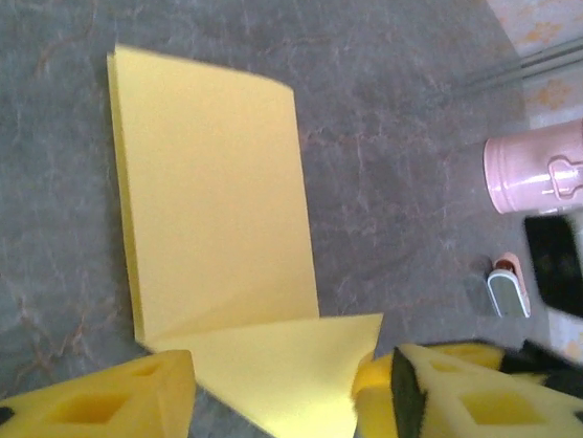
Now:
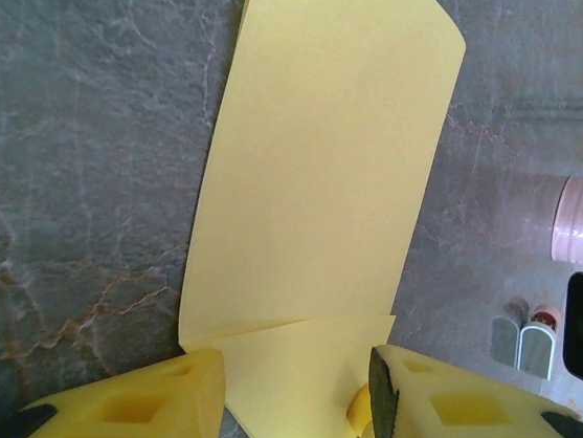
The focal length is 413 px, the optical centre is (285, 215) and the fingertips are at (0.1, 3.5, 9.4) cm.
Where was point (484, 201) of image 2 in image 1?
[385, 188]
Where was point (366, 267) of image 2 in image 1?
[278, 265]
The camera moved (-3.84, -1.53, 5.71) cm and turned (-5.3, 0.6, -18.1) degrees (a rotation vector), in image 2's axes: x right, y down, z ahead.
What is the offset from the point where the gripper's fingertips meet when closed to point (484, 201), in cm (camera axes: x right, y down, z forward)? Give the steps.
In image 1: (385, 188)
Lens distortion: small
With the camera's turn undone = (385, 188) rotated by (5.3, -0.6, 18.1) degrees = (391, 182)
Disparity in x = 391 − 484 = -93 px
Pixels from centre = 391 − 285 = 106 px
Depth = (focal length × move right − pixels from centre × move ahead) ÷ disparity = (413 × (-3.84) − 106 × 5.71) ÷ (-93) = (-1585.92 − 605.26) ÷ (-93) = -2191.18 ÷ (-93) = 23.6 cm
Right of the camera = (x − centre x) × depth ÷ focal length = (484 − 285) × 23.6 ÷ 413 = 11.4 cm
Down from the camera = (y − centre y) × depth ÷ focal length = (201 − 215) × 23.6 ÷ 413 = -0.8 cm
From the fingertips = (right, down, depth) − fingertips = (11.4, -0.8, 23.6) − (0.1, 3.5, 9.4) = (11.3, -4.3, 14.2) cm
Would closing now pinch that exact spot? no
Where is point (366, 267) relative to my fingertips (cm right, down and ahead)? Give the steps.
In image 1: (278, 265)
Lens distortion: small
With the camera's turn undone = (278, 265) rotated by (5.3, -0.6, 18.1) degrees = (265, 222)
Disparity in x = 265 − 366 = -101 px
Pixels from centre = 265 − 285 = -20 px
Depth = (focal length × move right − pixels from centre × move ahead) ÷ disparity = (413 × (-3.84) − (-20) × 5.71) ÷ (-101) = (-1585.92 − (-114.2)) ÷ (-101) = -1471.72 ÷ (-101) = 14.6 cm
Right of the camera = (x − centre x) × depth ÷ focal length = (366 − 285) × 14.6 ÷ 413 = 2.9 cm
Down from the camera = (y − centre y) × depth ÷ focal length = (267 − 215) × 14.6 ÷ 413 = 1.8 cm
From the fingertips = (right, down, depth) − fingertips = (2.9, 1.8, 14.6) − (0.1, 3.5, 9.4) = (2.8, -1.7, 5.2) cm
Would closing now pinch that exact spot? no
